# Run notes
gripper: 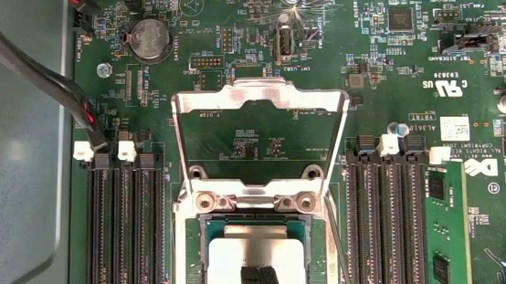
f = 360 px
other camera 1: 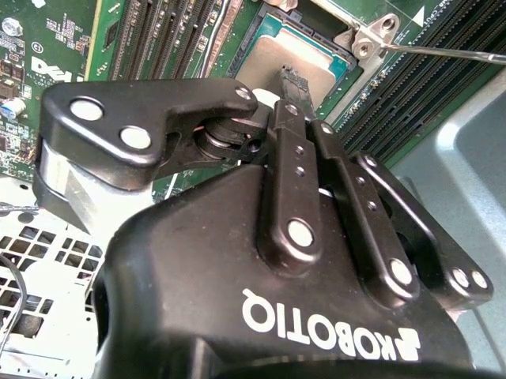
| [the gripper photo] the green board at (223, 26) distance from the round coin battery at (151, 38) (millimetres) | 36 |
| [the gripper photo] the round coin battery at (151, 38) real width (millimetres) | 22 |
